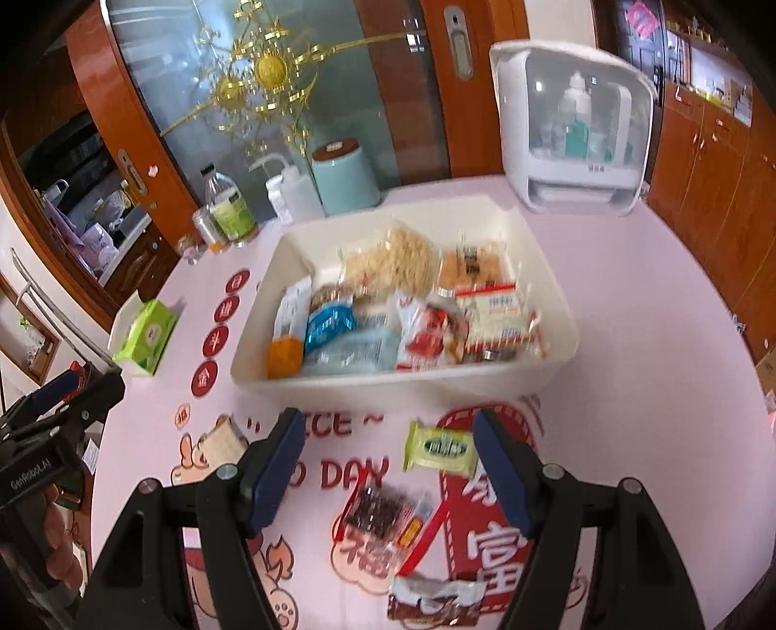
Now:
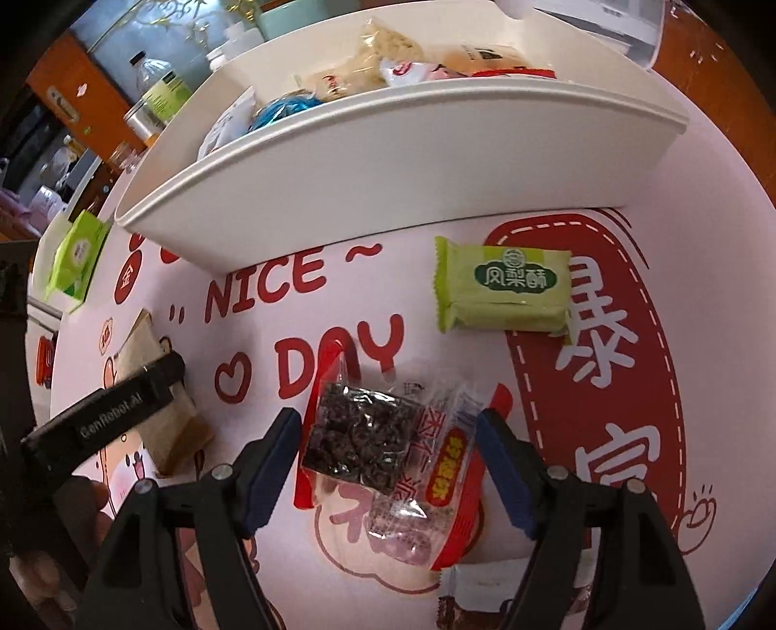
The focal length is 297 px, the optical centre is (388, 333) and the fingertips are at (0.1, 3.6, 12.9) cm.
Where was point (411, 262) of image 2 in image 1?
[397, 429]
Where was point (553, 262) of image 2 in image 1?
[467, 440]
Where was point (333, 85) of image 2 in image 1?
[365, 283]
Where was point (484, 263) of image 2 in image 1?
[430, 439]
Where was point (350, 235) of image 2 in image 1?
[367, 409]
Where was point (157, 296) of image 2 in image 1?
[235, 406]
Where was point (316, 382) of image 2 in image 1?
[342, 484]
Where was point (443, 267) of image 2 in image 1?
[410, 439]
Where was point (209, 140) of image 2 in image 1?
[282, 319]
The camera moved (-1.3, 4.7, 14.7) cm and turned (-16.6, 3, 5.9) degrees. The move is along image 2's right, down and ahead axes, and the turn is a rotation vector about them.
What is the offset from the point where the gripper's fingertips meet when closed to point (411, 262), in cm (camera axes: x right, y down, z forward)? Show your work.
Match in image 1: (397, 429)
Lens distortion: too large to triangulate
Estimated depth ≈ 15.1 cm
Right of the camera = (x - centre x) · depth / focal length = (411 - 388) · 15.1 / 297 = 1.2 cm
Down from the camera = (y - centre y) · depth / focal length = (262 - 333) · 15.1 / 297 = -3.6 cm
From the fingertips = (right, down, depth) - fingertips = (1.2, -3.6, 15.1) - (0.1, 3.6, 12.9) = (1.1, -7.2, 2.2) cm
Would closing now pinch that exact spot? no
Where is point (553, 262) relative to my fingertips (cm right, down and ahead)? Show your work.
Match in image 1: (467, 440)
Lens distortion: too large to triangulate
Estimated depth ≈ 11.8 cm
Right of the camera ≈ 7.5 cm
Down from the camera ≈ -3.2 cm
From the fingertips = (right, down, depth) - fingertips = (7.5, -3.2, 11.8) - (0.1, 3.6, 12.9) = (7.4, -6.8, -1.1) cm
Would closing now pinch that exact spot? no
